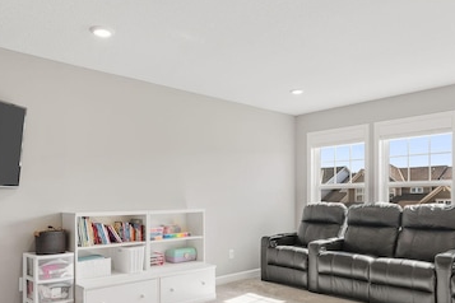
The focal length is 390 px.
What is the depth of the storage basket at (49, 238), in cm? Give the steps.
Edges: (34, 240), (68, 240)
Actual span ≈ 29.6 cm
Span in the image = 68 − 34 = 34 px
Depth = focal length × actual span / span in the image = 390 × 29.6 / 34 = 339.5 cm
